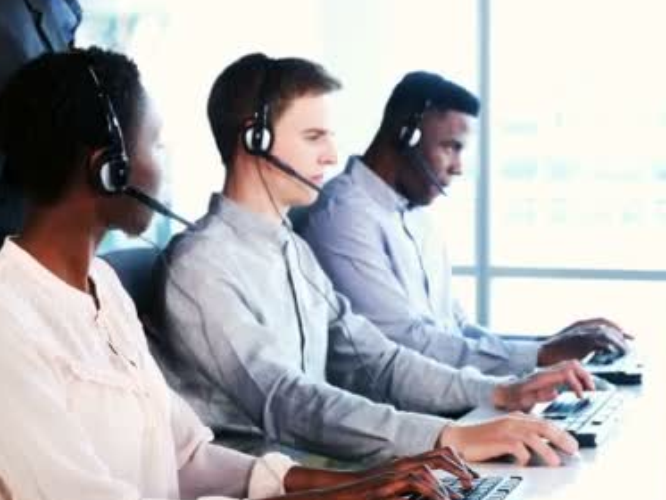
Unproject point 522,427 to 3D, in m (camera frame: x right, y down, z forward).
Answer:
(0.24, 0.23, 1.85)

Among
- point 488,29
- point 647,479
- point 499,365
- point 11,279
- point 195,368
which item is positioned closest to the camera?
point 11,279

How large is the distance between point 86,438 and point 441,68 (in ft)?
14.8

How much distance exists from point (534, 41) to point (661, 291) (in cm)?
110

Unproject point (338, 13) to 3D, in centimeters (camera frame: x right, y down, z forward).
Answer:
(2, -95, 585)

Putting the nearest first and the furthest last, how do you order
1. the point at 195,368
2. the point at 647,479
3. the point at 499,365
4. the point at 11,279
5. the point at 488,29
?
the point at 11,279 < the point at 647,479 < the point at 195,368 < the point at 499,365 < the point at 488,29

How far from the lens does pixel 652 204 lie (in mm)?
5765

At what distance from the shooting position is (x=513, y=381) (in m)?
2.26

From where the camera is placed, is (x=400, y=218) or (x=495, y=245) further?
(x=495, y=245)

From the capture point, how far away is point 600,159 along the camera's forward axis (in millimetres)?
5838

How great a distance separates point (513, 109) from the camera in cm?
581

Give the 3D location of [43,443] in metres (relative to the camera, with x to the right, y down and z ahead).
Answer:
(-0.28, 0.19, 1.39)

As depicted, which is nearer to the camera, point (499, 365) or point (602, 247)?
point (499, 365)

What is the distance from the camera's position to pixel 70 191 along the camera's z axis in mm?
1565

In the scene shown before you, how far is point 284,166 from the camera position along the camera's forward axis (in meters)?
2.34

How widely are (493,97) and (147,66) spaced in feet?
5.43

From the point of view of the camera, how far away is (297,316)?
2.33 m

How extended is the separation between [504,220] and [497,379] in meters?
3.54

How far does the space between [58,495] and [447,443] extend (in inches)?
25.5

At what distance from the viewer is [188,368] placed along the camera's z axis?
2140mm

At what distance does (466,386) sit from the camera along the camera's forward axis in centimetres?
238

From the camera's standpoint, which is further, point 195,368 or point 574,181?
point 574,181

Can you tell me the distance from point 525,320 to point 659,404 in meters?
3.57
